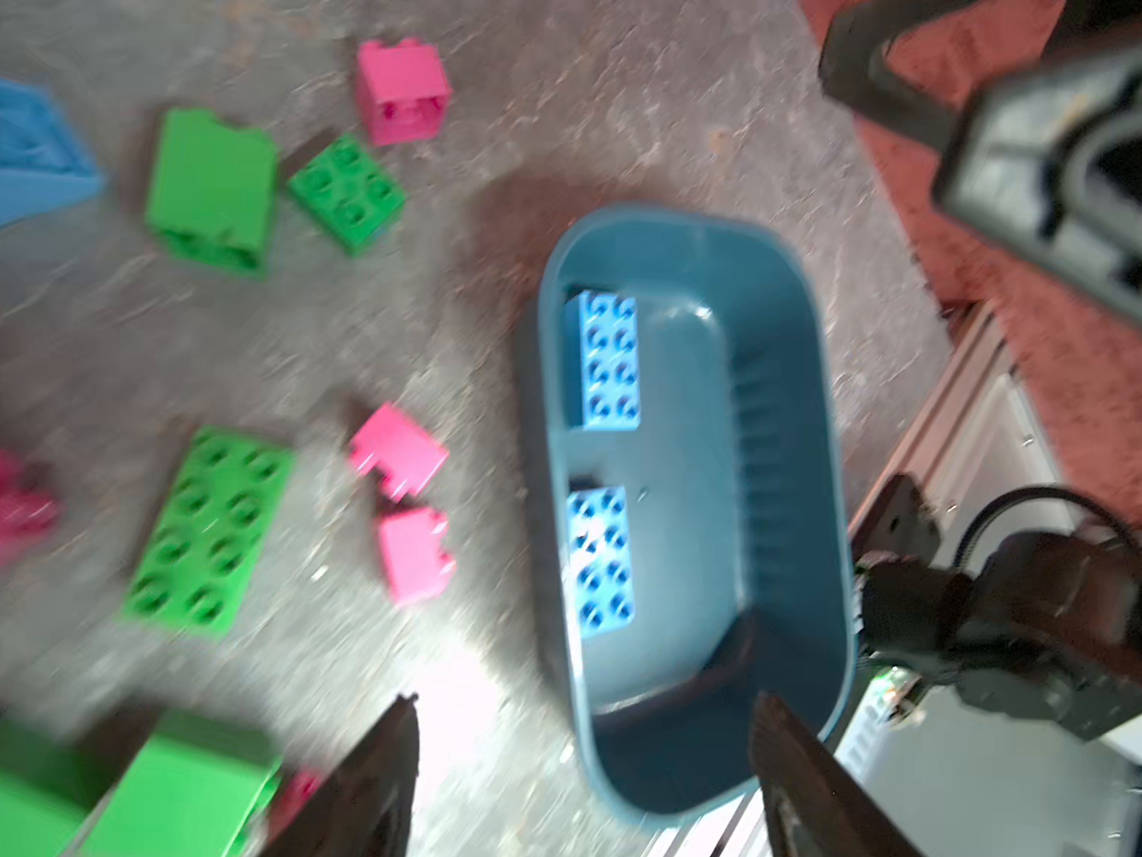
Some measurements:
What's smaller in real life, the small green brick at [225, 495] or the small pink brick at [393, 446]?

The small pink brick

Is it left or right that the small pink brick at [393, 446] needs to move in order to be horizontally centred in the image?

Right

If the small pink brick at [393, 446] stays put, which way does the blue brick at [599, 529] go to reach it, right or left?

Left

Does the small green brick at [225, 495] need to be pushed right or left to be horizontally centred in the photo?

Right

